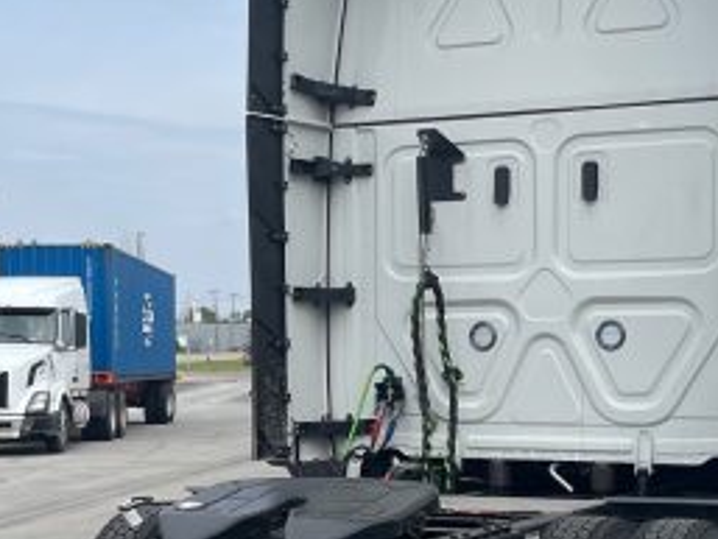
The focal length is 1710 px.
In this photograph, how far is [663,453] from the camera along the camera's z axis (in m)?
7.16

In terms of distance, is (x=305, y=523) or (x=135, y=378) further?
(x=135, y=378)

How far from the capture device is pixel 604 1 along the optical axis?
7490mm

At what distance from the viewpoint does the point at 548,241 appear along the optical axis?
7464mm

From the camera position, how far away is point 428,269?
7.63m

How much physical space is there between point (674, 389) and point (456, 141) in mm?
1482

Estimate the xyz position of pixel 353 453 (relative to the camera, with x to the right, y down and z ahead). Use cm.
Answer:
(-2, 84, 774)

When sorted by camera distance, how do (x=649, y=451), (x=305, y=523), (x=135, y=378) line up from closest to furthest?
(x=305, y=523)
(x=649, y=451)
(x=135, y=378)

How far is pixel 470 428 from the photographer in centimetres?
757

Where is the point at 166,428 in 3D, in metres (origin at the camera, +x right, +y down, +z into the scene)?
(-4.06, 3.36, 36.02)

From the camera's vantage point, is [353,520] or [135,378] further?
[135,378]

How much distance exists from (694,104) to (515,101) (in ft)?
2.61

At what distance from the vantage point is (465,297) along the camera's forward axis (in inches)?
299

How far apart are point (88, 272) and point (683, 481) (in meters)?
25.6

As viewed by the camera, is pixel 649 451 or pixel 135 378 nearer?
pixel 649 451

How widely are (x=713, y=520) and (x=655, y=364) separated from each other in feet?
2.33

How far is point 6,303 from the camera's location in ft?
96.8

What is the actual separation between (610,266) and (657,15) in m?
1.10

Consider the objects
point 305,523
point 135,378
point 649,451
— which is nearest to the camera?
point 305,523

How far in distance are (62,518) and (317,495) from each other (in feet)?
37.2

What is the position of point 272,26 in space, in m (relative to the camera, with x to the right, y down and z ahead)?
(-0.38, -1.07, 7.59)

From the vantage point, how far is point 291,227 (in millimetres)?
7732

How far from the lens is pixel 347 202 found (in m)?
7.84
